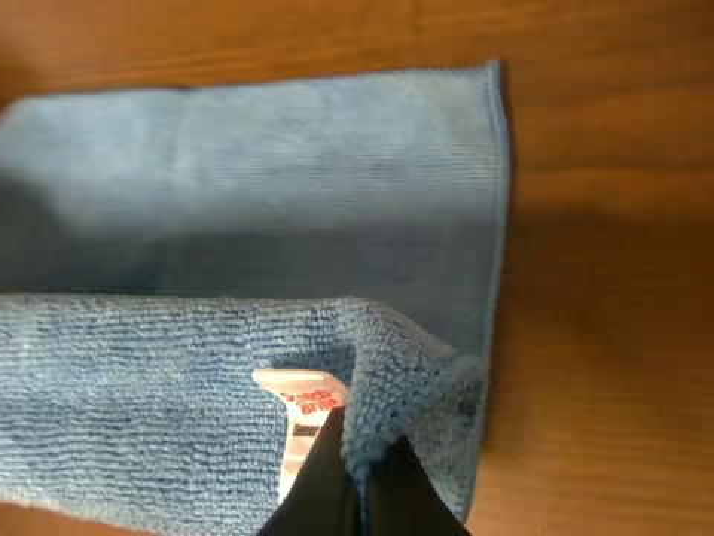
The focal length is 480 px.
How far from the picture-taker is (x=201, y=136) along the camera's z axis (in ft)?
0.734

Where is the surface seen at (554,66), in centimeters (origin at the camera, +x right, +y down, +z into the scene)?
(7.3, -7.5, 17.8)

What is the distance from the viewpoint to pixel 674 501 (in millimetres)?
146

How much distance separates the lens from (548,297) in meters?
0.166

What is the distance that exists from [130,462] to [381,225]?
0.116 metres

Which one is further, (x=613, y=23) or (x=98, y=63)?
(x=98, y=63)

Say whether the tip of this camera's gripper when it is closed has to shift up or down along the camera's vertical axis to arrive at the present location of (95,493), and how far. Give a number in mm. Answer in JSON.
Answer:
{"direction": "down", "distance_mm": 29}

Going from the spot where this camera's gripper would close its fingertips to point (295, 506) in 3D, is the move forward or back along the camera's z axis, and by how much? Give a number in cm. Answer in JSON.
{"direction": "back", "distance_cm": 3.6}

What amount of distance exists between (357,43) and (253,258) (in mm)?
102

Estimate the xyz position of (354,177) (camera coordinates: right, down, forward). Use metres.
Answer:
(-0.001, -0.037, 0.196)

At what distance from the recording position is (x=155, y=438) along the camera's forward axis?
13.6cm

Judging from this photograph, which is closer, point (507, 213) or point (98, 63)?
point (507, 213)

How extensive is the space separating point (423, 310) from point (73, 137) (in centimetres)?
20.5

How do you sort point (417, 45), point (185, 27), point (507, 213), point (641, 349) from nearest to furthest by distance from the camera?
point (641, 349) < point (507, 213) < point (417, 45) < point (185, 27)

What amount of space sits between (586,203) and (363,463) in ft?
0.443

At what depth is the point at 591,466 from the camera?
154 mm

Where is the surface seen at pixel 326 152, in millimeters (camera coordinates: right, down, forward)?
(-13, -48, 202)

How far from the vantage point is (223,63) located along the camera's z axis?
228mm

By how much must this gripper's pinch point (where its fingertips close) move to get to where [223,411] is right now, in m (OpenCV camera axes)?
(-0.036, 0.005, 0.038)

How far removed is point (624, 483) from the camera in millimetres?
151

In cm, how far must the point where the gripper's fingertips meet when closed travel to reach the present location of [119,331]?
8.1

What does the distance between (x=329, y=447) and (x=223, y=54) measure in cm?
21.0

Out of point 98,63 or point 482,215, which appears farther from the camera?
point 98,63

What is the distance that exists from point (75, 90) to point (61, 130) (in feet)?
0.078

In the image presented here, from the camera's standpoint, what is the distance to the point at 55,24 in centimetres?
27.2

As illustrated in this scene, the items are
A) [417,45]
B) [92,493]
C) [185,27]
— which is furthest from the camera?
[185,27]

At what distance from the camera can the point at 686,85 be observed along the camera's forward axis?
0.163m
